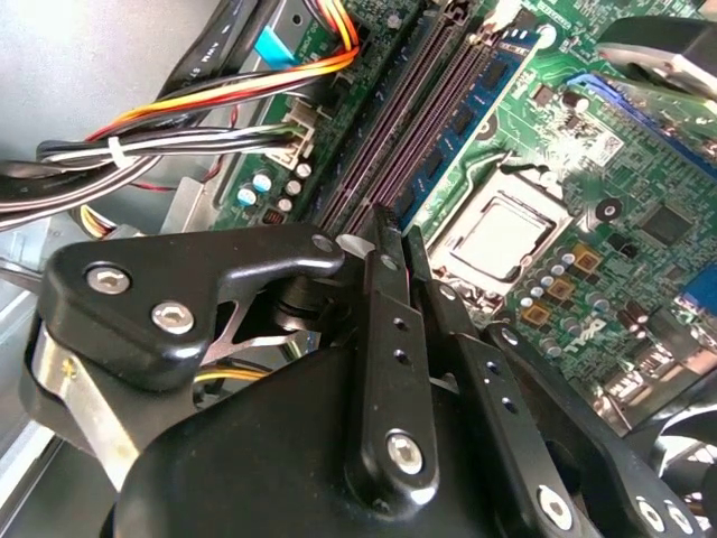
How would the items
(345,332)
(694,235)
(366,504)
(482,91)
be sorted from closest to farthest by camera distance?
1. (366,504)
2. (345,332)
3. (482,91)
4. (694,235)

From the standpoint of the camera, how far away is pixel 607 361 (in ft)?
0.832

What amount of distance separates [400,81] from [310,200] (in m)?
0.060

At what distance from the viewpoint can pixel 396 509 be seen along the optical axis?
0.062 metres

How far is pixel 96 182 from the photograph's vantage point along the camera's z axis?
138mm

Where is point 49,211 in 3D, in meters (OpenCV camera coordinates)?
(-0.095, -0.017, 0.136)

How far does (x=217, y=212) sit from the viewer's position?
21.2 cm

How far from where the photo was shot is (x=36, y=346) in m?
0.076

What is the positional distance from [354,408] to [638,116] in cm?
17.2

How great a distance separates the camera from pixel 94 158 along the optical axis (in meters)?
0.131

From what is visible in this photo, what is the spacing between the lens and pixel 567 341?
0.804 ft

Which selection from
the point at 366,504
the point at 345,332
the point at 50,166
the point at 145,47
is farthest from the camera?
the point at 145,47

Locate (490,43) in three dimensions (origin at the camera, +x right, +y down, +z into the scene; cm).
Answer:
(4.7, -7.9, 15.6)

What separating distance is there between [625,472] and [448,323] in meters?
0.047

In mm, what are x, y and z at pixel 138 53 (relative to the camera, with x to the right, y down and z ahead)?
(-92, -89, 184)

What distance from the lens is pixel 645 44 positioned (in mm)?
121

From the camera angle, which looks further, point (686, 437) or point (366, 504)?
point (686, 437)

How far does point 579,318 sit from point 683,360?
0.163 ft

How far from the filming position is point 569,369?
25.6 cm

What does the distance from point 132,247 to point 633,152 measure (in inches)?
7.85

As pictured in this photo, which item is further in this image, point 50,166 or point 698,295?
point 698,295

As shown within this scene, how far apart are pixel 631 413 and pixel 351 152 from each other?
0.722 ft
